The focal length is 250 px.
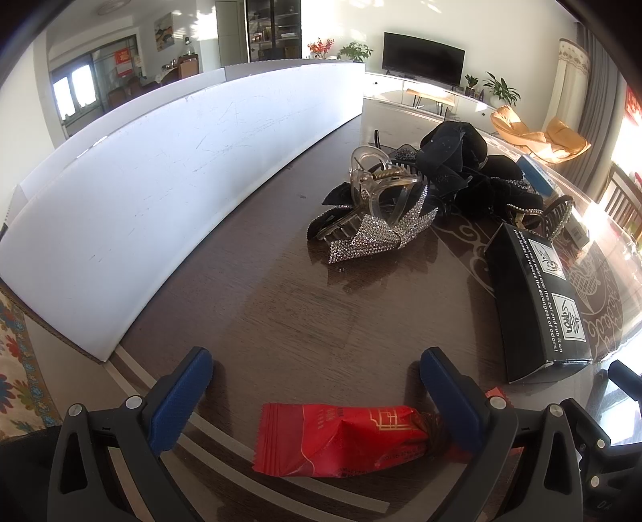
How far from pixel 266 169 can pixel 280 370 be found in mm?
164

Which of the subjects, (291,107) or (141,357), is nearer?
(141,357)

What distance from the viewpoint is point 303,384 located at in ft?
0.35

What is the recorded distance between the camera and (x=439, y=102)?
70.72 inches

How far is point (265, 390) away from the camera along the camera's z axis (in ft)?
0.34

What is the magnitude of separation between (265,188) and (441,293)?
160mm

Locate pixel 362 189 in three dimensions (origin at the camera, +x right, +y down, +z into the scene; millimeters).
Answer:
(26, -48, 124)

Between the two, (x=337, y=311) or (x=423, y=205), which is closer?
(x=337, y=311)

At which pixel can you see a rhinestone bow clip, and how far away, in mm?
[372,229], 124 mm

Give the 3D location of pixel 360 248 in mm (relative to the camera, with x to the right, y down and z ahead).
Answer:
(25, -17, 134)

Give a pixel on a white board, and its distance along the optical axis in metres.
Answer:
(160, 181), 0.107 metres

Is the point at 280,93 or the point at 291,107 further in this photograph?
the point at 291,107

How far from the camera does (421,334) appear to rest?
0.12 meters

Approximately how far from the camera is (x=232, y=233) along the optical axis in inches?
6.50

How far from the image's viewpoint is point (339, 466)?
0.07 metres

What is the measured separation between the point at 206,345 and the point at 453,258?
16.3 centimetres

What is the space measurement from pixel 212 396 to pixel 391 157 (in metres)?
0.19

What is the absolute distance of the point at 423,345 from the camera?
0.378ft

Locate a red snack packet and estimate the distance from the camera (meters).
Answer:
(340, 440), 0.070 meters

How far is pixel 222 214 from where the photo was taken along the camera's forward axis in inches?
6.64
